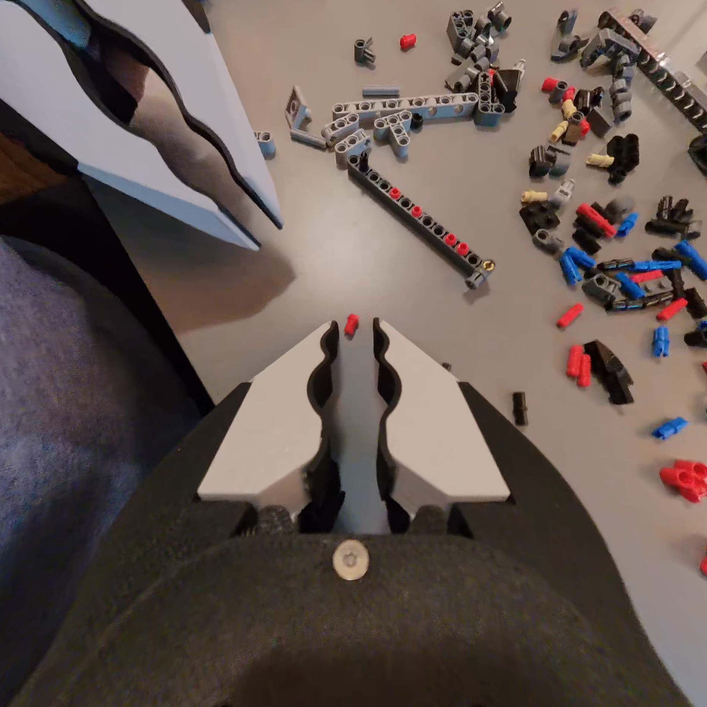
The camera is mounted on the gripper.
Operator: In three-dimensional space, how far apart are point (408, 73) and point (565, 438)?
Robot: 236 mm
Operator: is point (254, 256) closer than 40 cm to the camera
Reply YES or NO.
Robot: YES
